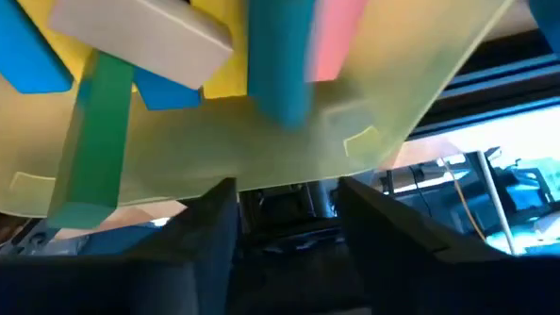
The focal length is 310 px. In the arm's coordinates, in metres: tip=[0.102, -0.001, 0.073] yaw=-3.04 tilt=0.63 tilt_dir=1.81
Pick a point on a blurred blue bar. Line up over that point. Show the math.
Blurred blue bar: at (281, 45)
Going straight down, the gripper lands at: (266, 80)
Error right in the picture ≈ 0.005 m
Error up in the picture ≈ 0.022 m
Picture right, in the arm's axes = (cos(yaw), sin(yaw)) = (cos(-3.04), sin(-3.04)) = (-0.995, -0.101)
Picture up, in the arm's axes = (-sin(yaw), cos(yaw)) = (0.101, -0.995)
Move = error right × picture right + error up × picture up = 0.005 × (-0.995, -0.101) + 0.022 × (0.101, -0.995) = (-0.003, -0.022) m
New position = tip + move = (0.102, -0.001) + (-0.003, -0.022) = (0.099, -0.023) m
Distance to move = √((-0.003)² + (-0.022)²) = 0.022 m
Already lined up (within 0.02 m)? 0.022 ≥ 0.02, so no
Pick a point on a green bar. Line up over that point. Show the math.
Green bar: at (98, 137)
Going straight down, the gripper lands at: (266, 80)
Error right in the picture ≈ -0.064 m
Error up in the picture ≈ 0.016 m (measured parallel to the ground, though from here the point appears below the landing spot)
Picture right, in the arm's axes = (cos(yaw), sin(yaw)) = (cos(-3.04), sin(-3.04)) = (-0.995, -0.101)
Picture up, in the arm's axes = (-sin(yaw), cos(yaw)) = (0.101, -0.995)
Move = error right × picture right + error up × picture up = -0.064 × (-0.995, -0.101) + 0.016 × (0.101, -0.995) = (0.065, -0.009) m
New position = tip + move = (0.102, -0.001) + (0.065, -0.009) = (0.167, -0.010) m
Distance to move = √(0.065² + (-0.009)²) = 0.066 m
Already lined up (within 0.02 m)? 0.066 ≥ 0.02, so no
